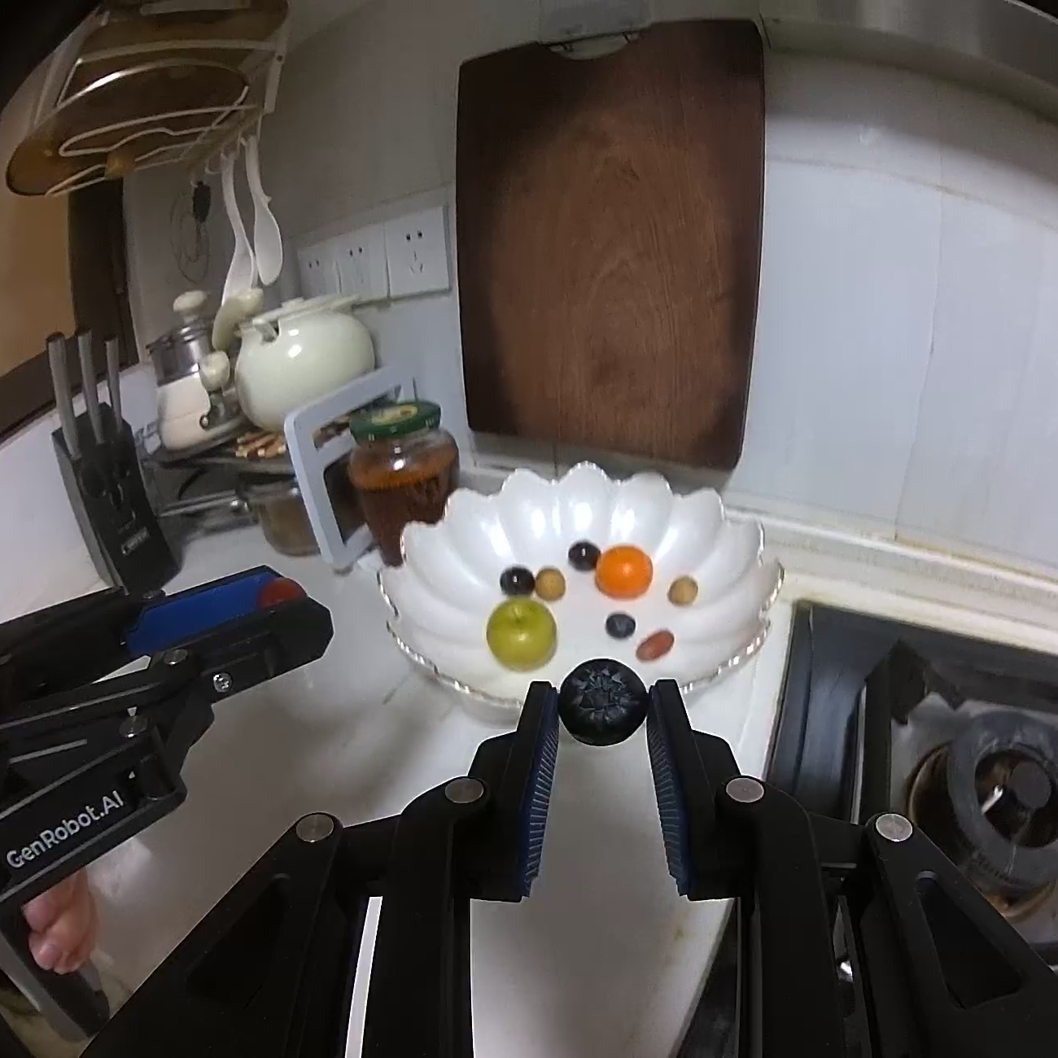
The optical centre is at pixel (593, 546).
Q: From the gripper camera's point of view, where exactly is the green apple? Please answer with x, y, z in cm using the axes x right, y up, z forward.
A: (-5.2, -4.5, 31.5)
Q: Can you work out the 3D position of the dark round berry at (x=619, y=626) relative to the camera? Please use x right, y up, z forward and give the numbers in cm.
A: (1.2, -4.8, 35.8)
